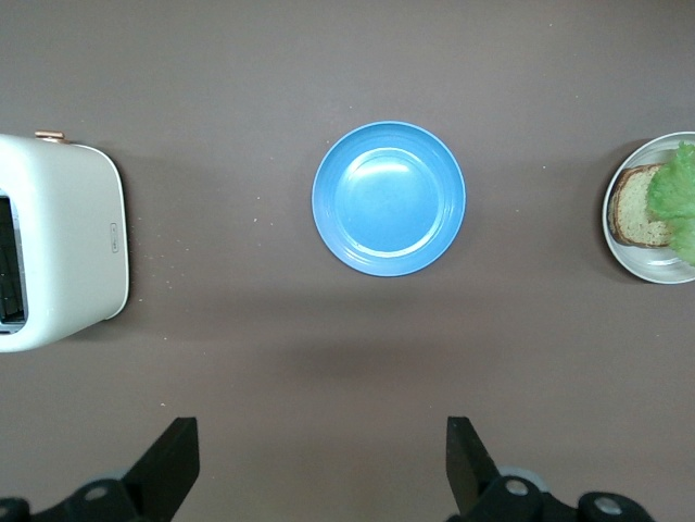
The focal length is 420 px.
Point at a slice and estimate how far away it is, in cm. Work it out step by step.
Location: (633, 225)
Edges: (630, 168), (643, 247)
Apparent size = sqrt((643 - 630)^2 + (247 - 168)^2) = 80 px
True size ≈ 10.6 cm
Depth = focal length * true size / apparent size = 420 * 10.6 / 80 = 55.6 cm
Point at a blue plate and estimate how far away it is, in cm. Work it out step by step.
Location: (389, 187)
Edges: (389, 122), (389, 275)
Apparent size = 275 - 122 = 153 px
True size ≈ 20.0 cm
Depth = focal length * true size / apparent size = 420 * 20.0 / 153 = 54.9 cm
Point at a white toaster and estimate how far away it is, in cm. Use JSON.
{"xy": [63, 247], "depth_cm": 44.0}
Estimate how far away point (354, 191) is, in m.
0.56
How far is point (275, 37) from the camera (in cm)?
53.7
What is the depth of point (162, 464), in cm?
12.1
